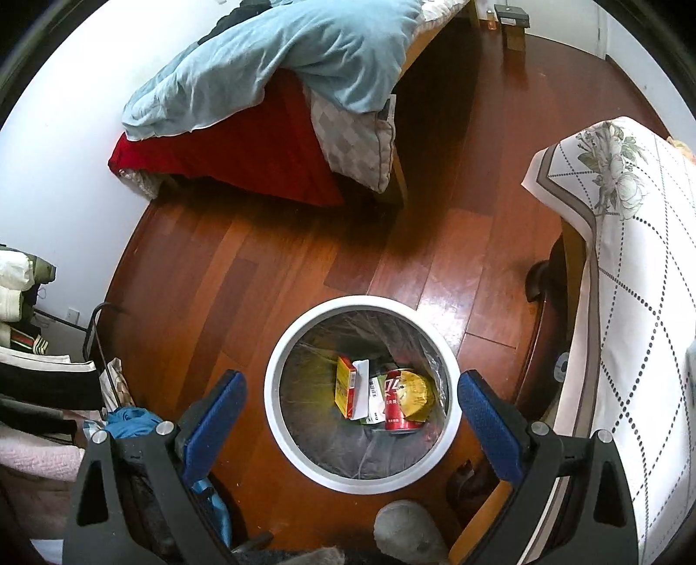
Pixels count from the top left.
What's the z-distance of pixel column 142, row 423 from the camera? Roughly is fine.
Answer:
55 centimeters
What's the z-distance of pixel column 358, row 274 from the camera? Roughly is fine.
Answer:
66 centimeters
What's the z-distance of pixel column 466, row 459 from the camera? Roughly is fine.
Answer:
44 centimeters
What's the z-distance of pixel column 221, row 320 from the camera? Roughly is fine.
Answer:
76 centimeters
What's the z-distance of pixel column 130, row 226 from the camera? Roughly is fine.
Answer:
117 centimeters
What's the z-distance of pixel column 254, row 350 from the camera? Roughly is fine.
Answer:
69 centimeters
